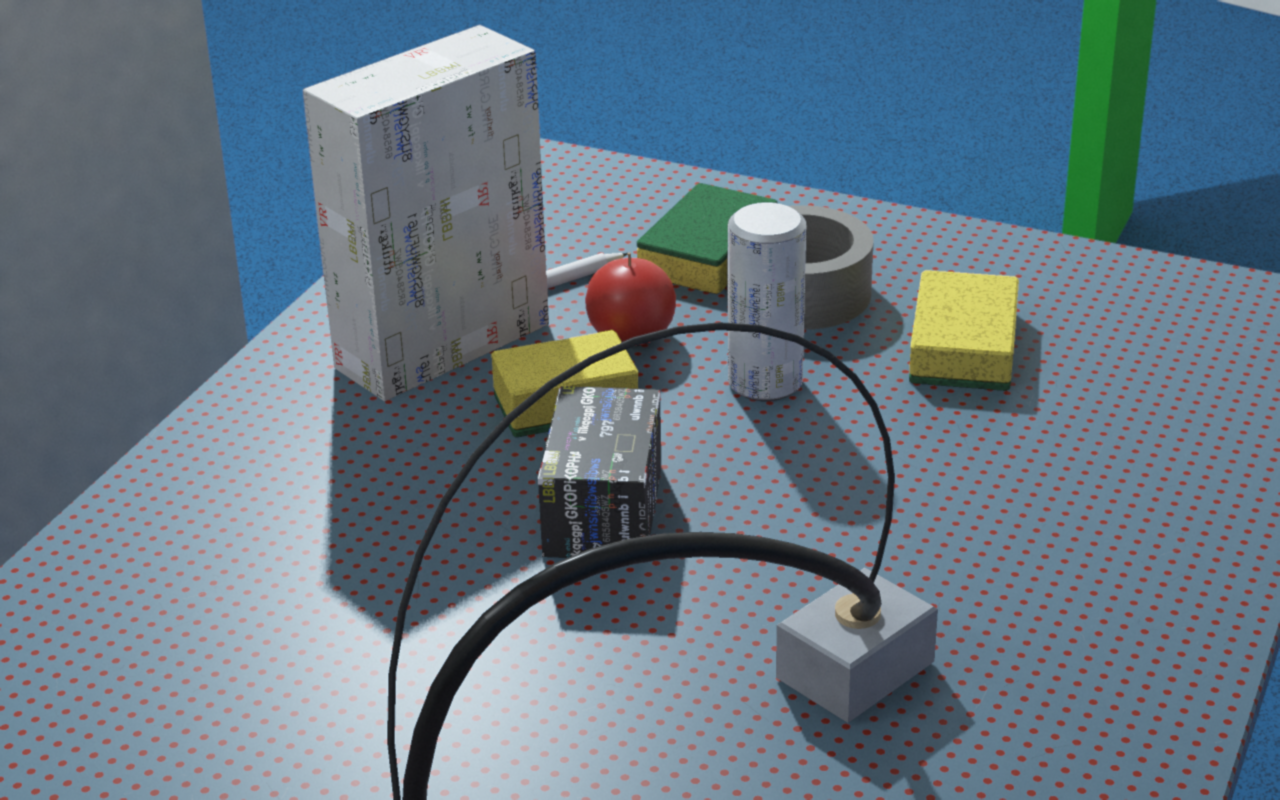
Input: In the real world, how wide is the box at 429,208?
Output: I'd say 0.16 m.
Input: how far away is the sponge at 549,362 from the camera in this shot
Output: Estimated at 1.55 m.
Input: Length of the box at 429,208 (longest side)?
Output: I make the box at 429,208 about 0.23 m.
